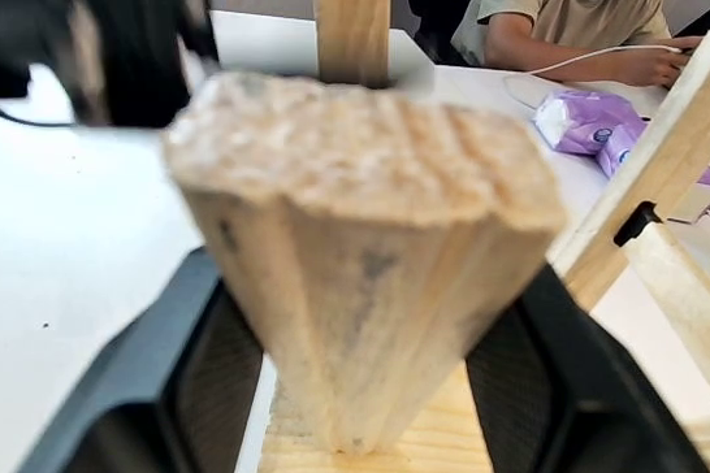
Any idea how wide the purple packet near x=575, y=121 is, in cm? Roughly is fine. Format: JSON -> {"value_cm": 11}
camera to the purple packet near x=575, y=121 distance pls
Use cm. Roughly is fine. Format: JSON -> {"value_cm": 56}
